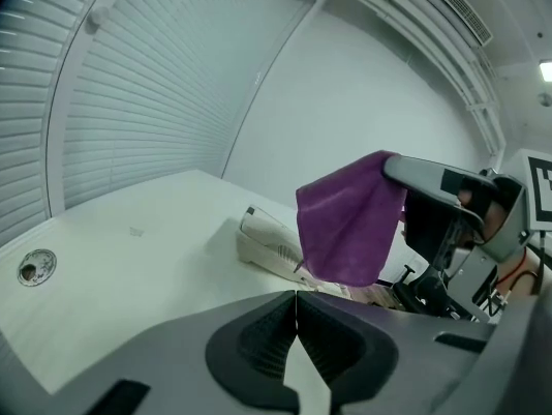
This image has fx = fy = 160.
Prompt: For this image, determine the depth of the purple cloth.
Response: About 172 mm

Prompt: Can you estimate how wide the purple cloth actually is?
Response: About 116 mm

